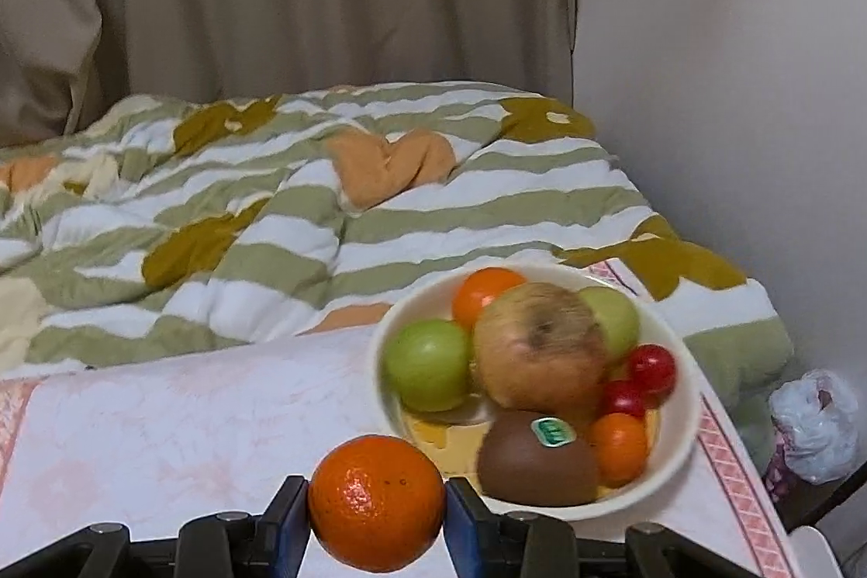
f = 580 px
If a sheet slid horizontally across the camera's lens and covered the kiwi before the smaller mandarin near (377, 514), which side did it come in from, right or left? Right
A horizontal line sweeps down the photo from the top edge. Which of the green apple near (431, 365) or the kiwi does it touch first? The green apple
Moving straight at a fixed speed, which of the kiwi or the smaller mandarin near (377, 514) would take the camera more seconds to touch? The kiwi
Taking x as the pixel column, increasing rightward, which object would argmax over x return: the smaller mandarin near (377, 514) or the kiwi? The kiwi
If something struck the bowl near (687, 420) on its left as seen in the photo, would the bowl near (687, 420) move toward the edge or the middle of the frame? The edge
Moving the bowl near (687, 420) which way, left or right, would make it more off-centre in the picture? Right
